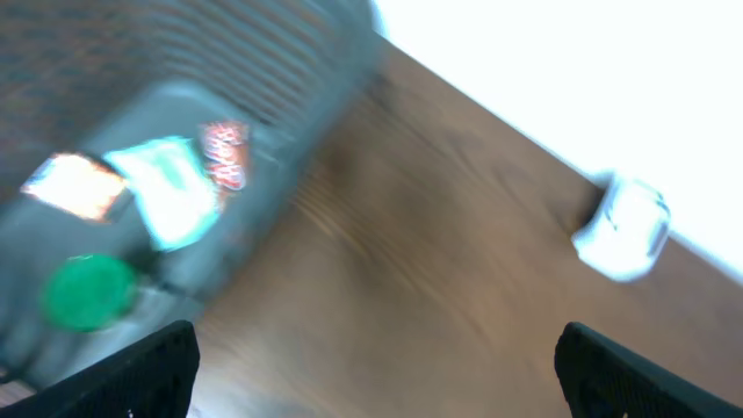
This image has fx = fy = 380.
Right now, the green lid @ 91,286 is 0.33m from the gripper tips.
